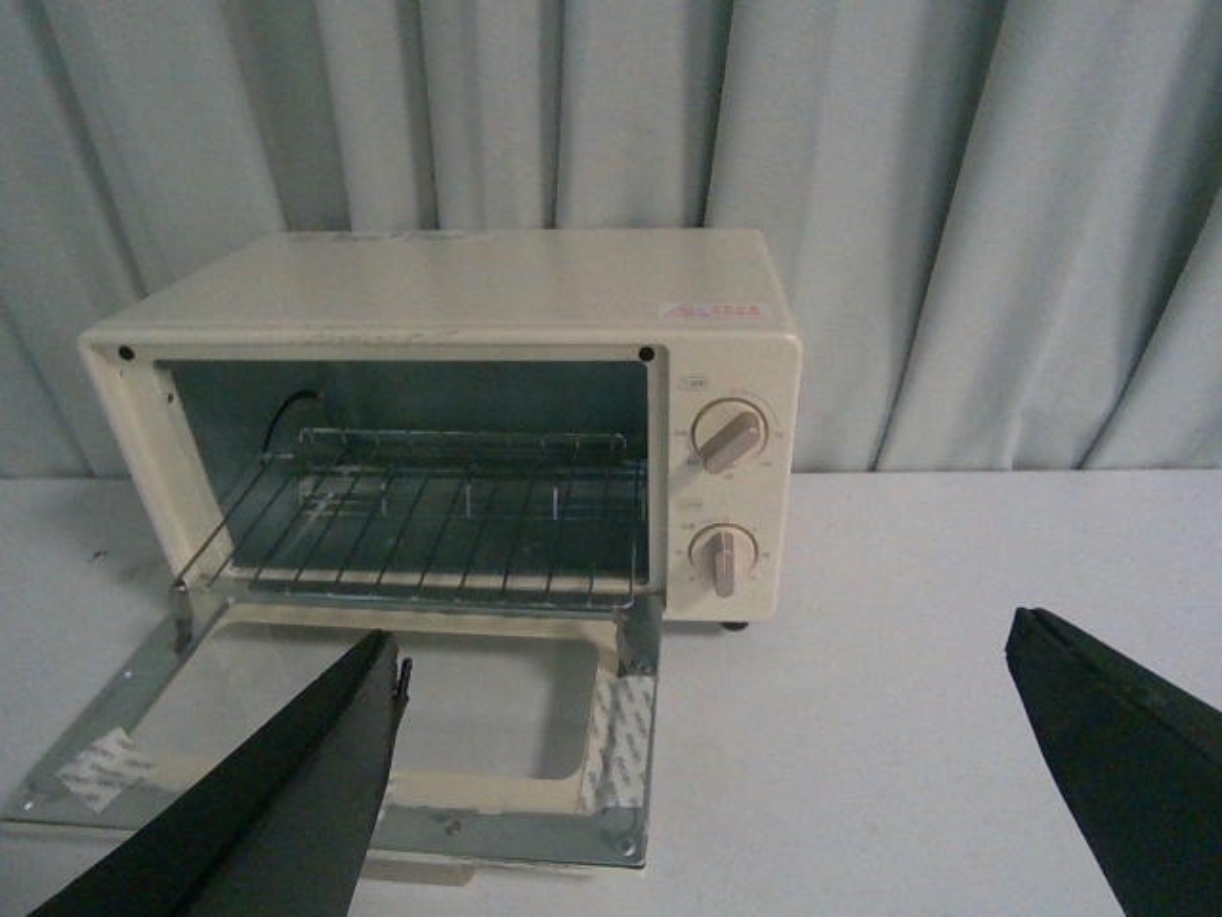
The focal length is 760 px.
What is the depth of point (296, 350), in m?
0.364
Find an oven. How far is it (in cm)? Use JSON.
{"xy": [503, 449], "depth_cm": 57.5}
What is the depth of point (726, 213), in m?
0.509
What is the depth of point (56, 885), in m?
0.339
